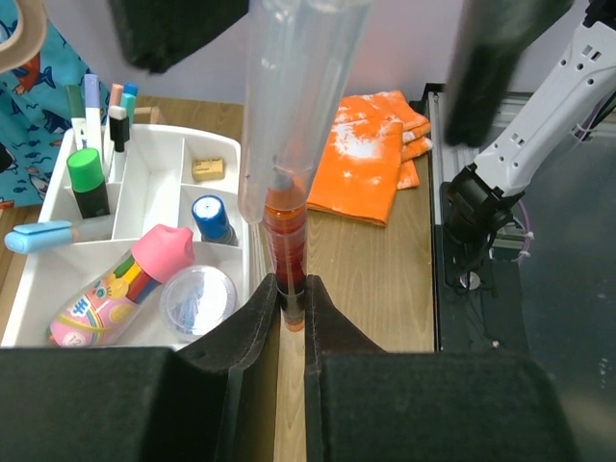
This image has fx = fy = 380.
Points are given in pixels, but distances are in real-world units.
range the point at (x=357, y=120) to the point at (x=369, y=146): 56mm
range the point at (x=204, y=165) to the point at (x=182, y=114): 419mm
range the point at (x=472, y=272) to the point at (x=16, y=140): 657mm
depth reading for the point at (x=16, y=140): 479mm
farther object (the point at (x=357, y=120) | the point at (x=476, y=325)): the point at (x=357, y=120)
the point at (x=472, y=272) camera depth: 574mm
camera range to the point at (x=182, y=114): 764mm
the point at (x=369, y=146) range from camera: 670mm
